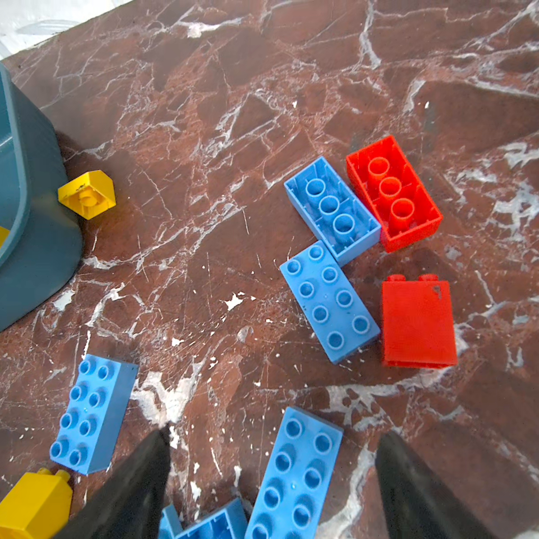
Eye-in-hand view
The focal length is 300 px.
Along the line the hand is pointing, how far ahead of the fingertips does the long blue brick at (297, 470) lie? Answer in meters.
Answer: 0.03 m
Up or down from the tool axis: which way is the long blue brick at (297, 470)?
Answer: Down
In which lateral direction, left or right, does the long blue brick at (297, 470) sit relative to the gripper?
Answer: Right
